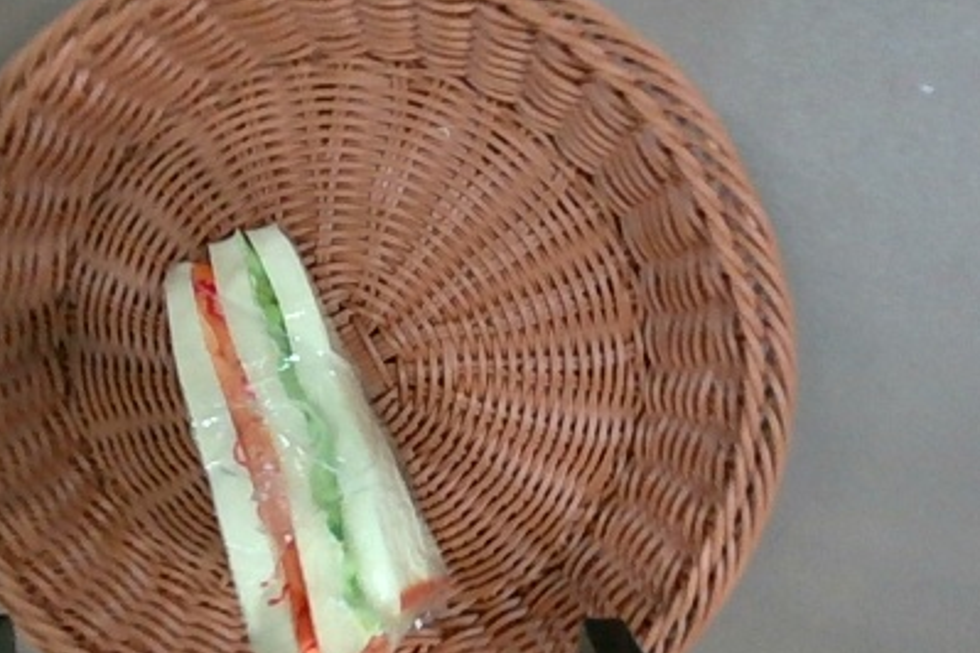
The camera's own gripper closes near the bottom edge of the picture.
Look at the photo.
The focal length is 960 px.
**Ignoring left-right and up-down, how far ahead of the fingers along the tool axis is the reddish-brown woven basket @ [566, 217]?**
17.9 centimetres

**If the end effector should aim straight at the reddish-brown woven basket, what in-plane move is needed?**
7.9 centimetres to the right / 6.2 centimetres up

**How far from the camera would you say the pale-bread sandwich is?**
27.6 centimetres

**side-to-side offset of the pale-bread sandwich from fingertips**
0.9 centimetres to the left

